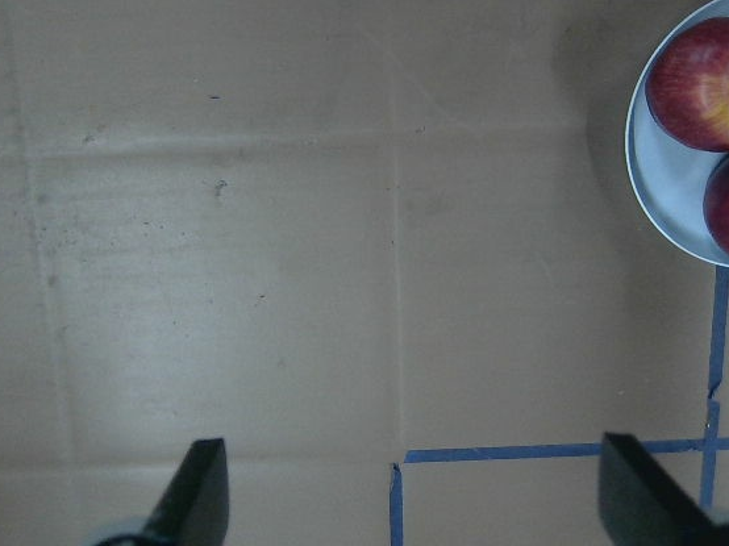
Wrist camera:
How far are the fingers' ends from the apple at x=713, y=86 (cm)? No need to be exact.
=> About 30 centimeters straight-line.
